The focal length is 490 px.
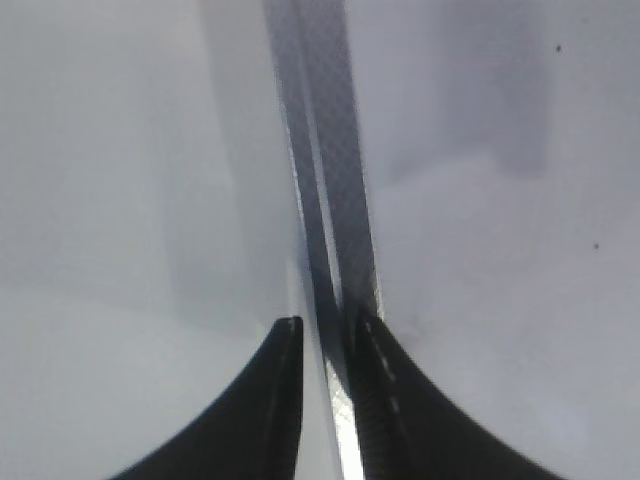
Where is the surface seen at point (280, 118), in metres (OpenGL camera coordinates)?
(-0.009, 0.025, -0.117)

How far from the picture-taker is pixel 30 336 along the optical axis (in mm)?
135

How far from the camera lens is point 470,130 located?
119mm

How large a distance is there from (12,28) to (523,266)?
5.45 inches

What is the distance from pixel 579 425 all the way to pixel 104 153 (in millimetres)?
146

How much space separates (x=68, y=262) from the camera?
0.131 m

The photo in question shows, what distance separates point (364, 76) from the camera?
116mm

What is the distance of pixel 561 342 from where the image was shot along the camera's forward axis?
0.431 feet

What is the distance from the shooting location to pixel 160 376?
5.44 inches

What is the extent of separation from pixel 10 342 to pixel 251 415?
0.095 metres

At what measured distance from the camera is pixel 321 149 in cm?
11.5

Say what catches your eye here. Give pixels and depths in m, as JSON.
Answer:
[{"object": "grey frame rail", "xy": [334, 231], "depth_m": 0.118}]

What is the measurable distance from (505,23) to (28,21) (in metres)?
0.112

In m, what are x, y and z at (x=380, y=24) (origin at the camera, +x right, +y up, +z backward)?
(0.014, 0.046, -0.114)

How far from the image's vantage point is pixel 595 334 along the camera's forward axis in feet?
0.430
